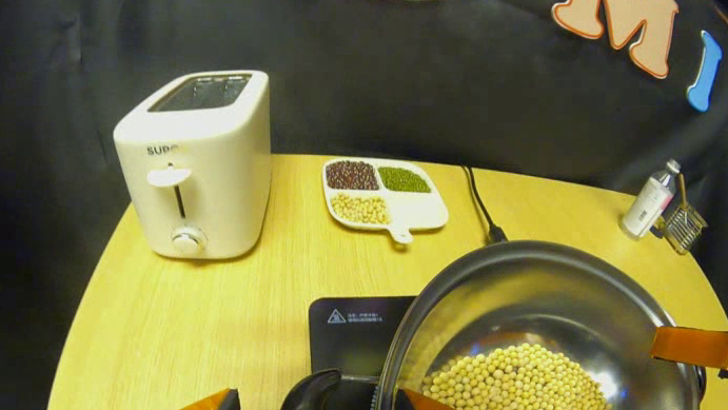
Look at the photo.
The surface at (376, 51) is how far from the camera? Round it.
17 inches
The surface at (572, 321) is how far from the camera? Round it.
9 inches
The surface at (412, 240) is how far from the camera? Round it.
15 inches
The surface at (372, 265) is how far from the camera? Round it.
14 inches
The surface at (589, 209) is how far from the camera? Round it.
22 inches
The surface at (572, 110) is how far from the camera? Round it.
20 inches
